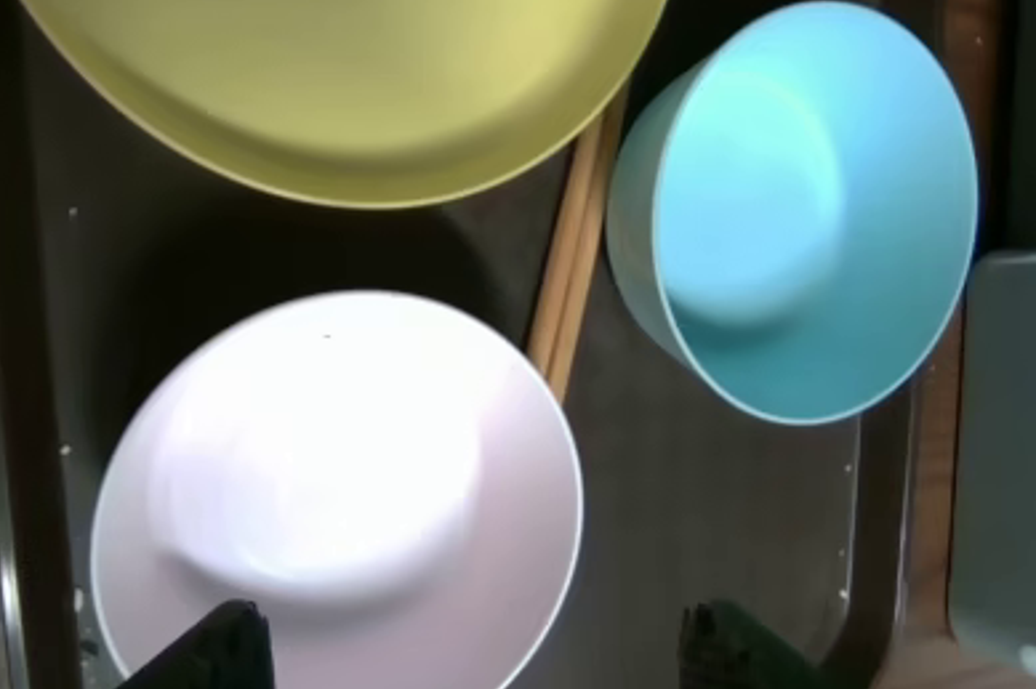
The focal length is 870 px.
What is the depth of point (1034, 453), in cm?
32.0
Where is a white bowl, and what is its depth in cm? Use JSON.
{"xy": [342, 485], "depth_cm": 24.9}
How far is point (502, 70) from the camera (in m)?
0.25
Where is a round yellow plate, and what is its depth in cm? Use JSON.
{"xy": [360, 22], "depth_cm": 23.5}
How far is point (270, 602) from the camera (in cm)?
24.3
